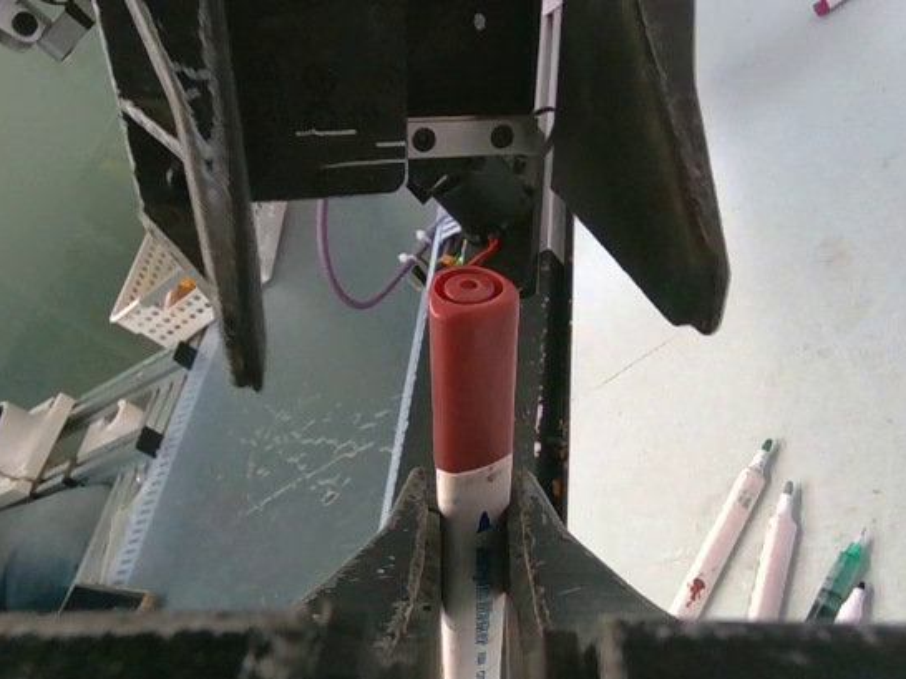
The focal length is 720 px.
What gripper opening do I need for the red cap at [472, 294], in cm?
Maybe 1.2 cm.

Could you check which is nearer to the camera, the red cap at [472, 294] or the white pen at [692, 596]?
That would be the red cap.

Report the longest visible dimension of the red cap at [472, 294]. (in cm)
I make the red cap at [472, 294] about 3.0 cm.

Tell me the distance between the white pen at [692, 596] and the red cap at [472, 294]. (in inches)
I get 11.0 in.

